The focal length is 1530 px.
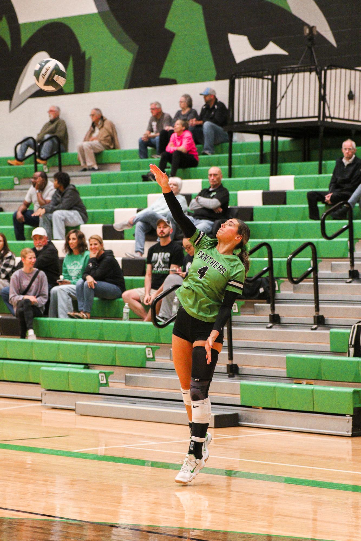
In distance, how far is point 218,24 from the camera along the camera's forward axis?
954 inches

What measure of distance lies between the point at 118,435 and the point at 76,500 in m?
3.77

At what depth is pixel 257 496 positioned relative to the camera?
25.1ft

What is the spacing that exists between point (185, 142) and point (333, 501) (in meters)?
13.3

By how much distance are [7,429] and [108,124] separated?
46.3ft

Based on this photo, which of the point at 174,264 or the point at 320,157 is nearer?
the point at 174,264

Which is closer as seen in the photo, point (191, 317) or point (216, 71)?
point (191, 317)

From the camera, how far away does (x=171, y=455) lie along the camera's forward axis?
31.8ft

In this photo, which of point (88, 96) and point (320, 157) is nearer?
point (320, 157)

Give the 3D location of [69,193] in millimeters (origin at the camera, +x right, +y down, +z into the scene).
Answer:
(-1398, -977, 19367)

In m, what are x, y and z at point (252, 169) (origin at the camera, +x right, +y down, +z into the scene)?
(0.96, -1.36, 20.60)

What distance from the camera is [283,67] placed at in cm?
1943

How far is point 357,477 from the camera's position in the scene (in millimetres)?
8608

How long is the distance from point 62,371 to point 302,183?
18.9ft

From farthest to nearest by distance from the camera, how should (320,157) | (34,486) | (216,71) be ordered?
(216,71), (320,157), (34,486)

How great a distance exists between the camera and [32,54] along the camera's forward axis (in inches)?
1127

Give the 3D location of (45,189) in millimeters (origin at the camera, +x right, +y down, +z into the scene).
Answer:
(-1790, -1076, 20404)

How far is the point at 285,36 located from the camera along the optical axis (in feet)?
74.8

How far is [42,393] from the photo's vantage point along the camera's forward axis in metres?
14.2

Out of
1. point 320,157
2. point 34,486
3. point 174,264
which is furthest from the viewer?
point 320,157

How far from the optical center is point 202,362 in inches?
322

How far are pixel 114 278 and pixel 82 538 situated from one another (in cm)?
1012

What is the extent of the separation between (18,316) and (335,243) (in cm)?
339
